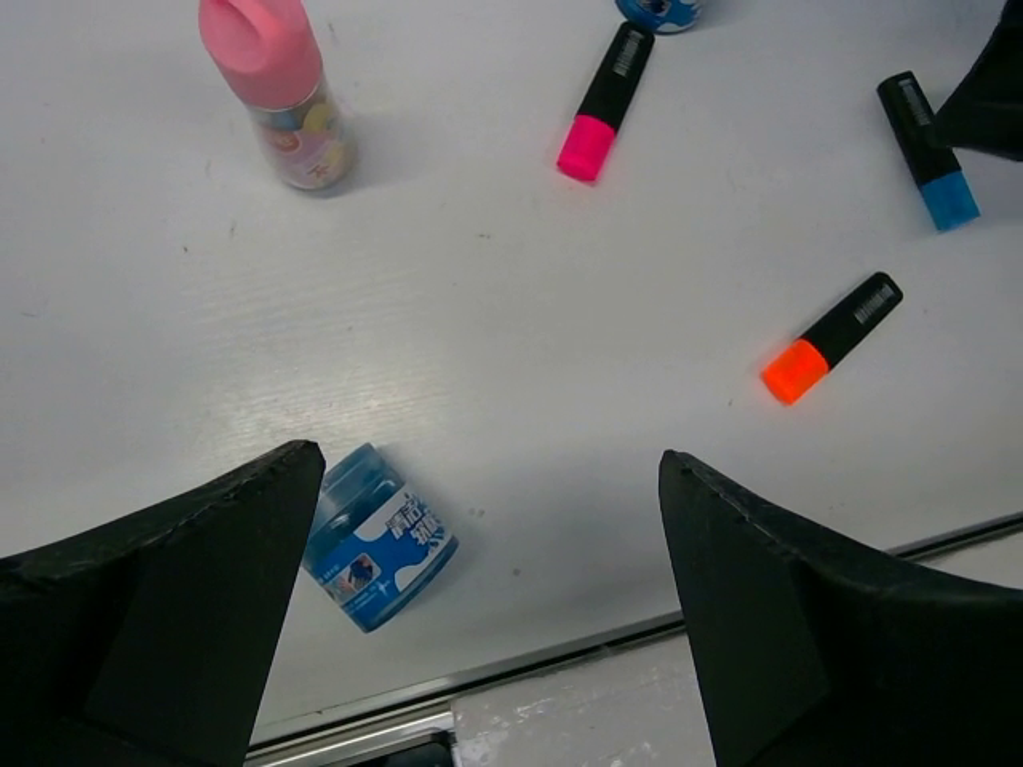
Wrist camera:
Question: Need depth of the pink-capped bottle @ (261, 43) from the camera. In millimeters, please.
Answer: Maybe 238 millimeters.

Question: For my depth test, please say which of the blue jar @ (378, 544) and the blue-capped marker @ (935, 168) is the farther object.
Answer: The blue-capped marker is deeper.

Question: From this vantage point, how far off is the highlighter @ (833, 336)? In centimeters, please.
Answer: It's 37.1 centimeters away.

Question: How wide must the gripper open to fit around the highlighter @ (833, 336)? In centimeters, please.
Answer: I'd put it at 2.5 centimeters.

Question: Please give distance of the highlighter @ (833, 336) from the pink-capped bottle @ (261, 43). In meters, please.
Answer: About 0.332 meters.

